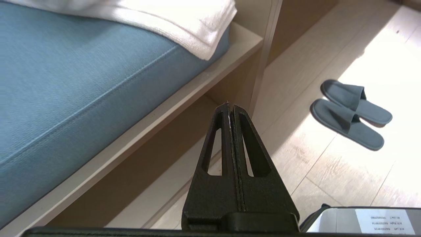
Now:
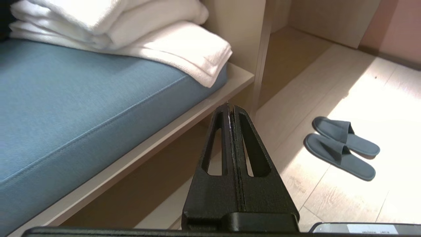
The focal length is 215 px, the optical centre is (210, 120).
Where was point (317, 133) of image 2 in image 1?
[326, 99]
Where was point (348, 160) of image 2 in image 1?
[357, 129]
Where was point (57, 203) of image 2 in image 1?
[28, 211]
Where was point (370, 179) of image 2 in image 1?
[377, 149]
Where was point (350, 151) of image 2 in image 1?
[360, 119]
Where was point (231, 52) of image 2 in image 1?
[235, 10]
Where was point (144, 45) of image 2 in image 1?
[118, 3]
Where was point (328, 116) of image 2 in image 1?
[339, 78]
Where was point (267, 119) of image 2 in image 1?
[272, 82]
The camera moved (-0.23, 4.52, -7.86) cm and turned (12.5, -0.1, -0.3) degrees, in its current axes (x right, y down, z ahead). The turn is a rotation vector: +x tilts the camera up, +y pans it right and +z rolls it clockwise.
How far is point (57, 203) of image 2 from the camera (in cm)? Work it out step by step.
Same point in image 1: (28, 211)
Lens distortion: small
Corrected for the turn = (28, 211) rotated by (-12.5, 0.1, 0.3) degrees = (4, 272)
Shift in y = 272 - 203 = 69 px
Pixels from centre = 272 - 120 = 152 px
Depth = (focal length * move down - pixels from centre * move ahead) / shift = (215 * 4.52 - 152 * (-7.86)) / 69 = (971.8 - (-1194.72)) / 69 = 2166.52 / 69 = 31.4 cm
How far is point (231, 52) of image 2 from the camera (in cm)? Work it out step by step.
Same point in image 1: (235, 10)
Lens distortion: small
Corrected for the turn = (235, 10) rotated by (-12.5, 0.1, 0.3) degrees = (234, 64)
Shift in y = 64 - 52 = 12 px
Pixels from centre = 64 - 120 = -56 px
Depth = (focal length * move down - pixels from centre * move ahead) / shift = (215 * 4.52 - (-56) * (-7.86)) / 12 = (971.8 - 440.16) / 12 = 531.64 / 12 = 44.3 cm
